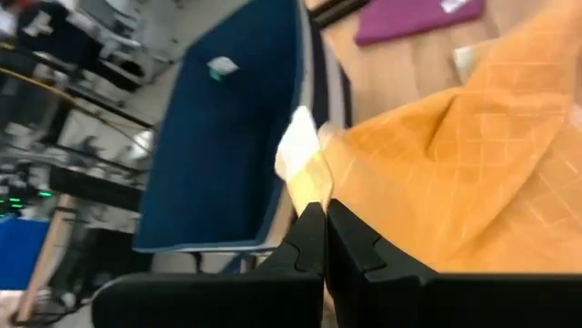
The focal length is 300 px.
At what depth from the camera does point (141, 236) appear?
16.88 inches

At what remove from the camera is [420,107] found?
0.349 metres

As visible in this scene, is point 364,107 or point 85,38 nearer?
point 364,107

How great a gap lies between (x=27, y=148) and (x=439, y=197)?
2.838 meters

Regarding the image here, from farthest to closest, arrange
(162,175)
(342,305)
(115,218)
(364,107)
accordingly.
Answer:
(115,218), (364,107), (162,175), (342,305)

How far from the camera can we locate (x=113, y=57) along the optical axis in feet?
10.606

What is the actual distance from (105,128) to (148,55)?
44.19 inches

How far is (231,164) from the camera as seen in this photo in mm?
593

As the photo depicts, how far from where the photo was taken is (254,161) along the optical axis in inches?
24.84

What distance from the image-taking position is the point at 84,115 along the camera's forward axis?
266.7 centimetres

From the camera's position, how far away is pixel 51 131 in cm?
226.1

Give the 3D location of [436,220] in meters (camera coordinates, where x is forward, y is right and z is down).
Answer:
(0.335, 0.163, 0.060)

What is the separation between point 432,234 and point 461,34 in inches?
15.03

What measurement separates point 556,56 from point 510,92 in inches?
2.12

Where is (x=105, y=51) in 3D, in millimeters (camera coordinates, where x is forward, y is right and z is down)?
(3177, -2043, -1257)

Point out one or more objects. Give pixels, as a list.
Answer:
- towel (307, 178)

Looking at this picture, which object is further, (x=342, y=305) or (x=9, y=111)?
(x=9, y=111)

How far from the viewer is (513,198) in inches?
12.47
